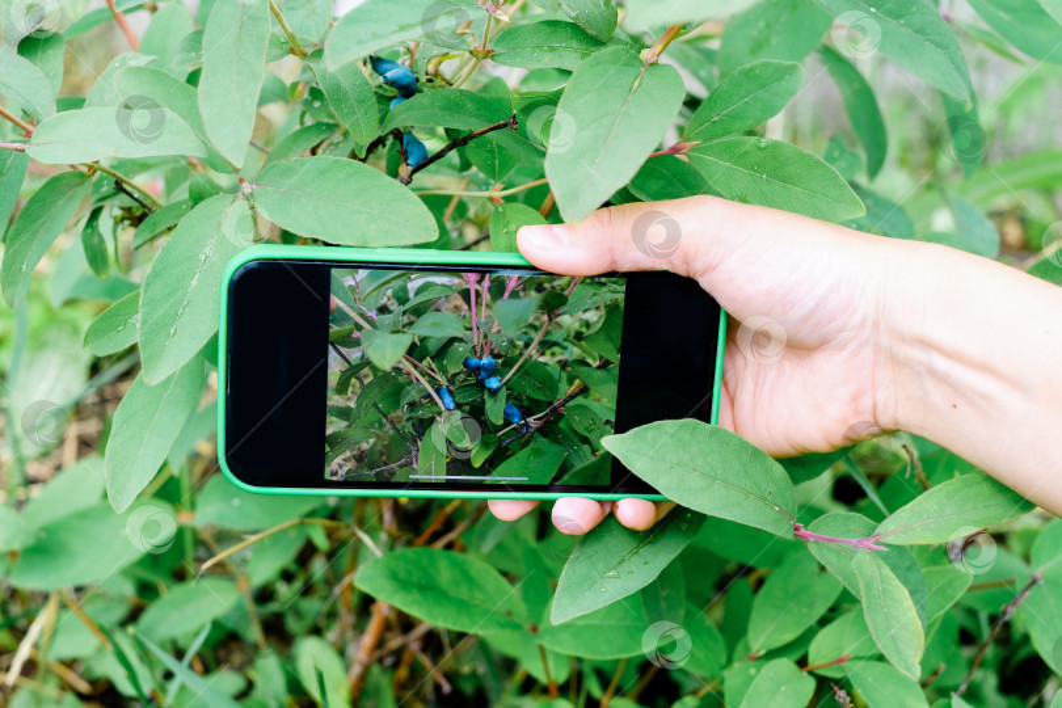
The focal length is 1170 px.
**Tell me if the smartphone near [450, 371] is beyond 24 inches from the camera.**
No.

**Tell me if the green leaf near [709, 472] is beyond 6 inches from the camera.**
Yes.

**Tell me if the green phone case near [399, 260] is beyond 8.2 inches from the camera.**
Yes.

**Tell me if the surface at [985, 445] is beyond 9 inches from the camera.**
Yes.

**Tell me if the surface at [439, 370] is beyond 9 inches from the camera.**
Yes.

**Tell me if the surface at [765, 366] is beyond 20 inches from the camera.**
No.

